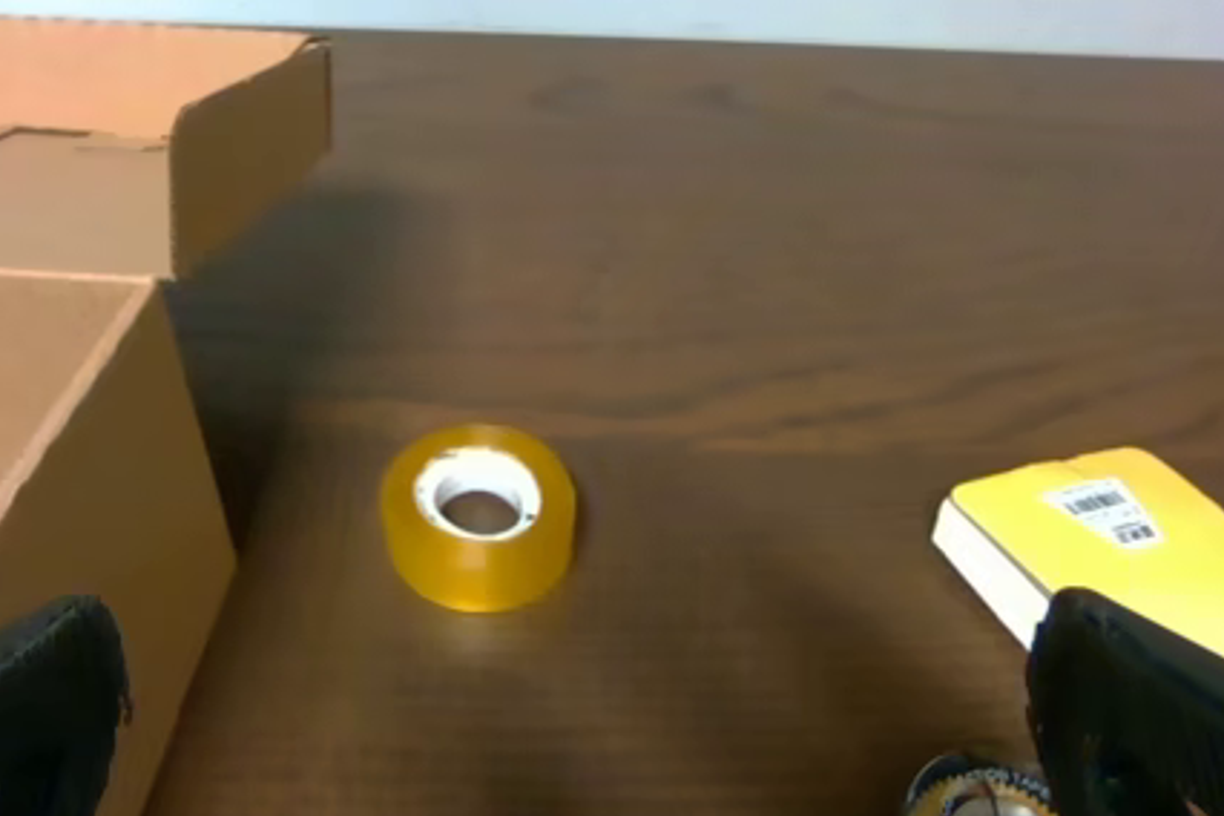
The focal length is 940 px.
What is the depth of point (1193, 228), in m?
0.426
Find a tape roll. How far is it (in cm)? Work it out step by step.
Position in the image: (478, 573)
Opposite edges: (383, 518), (573, 518)
Size in the image = 573 - 383 = 190 px
Real size ≈ 5.3 cm
Distance = focal length × real size / size in the image = 940 × 5.3 / 190 = 26.2 cm
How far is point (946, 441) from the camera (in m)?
0.313
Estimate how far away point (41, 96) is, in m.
0.320
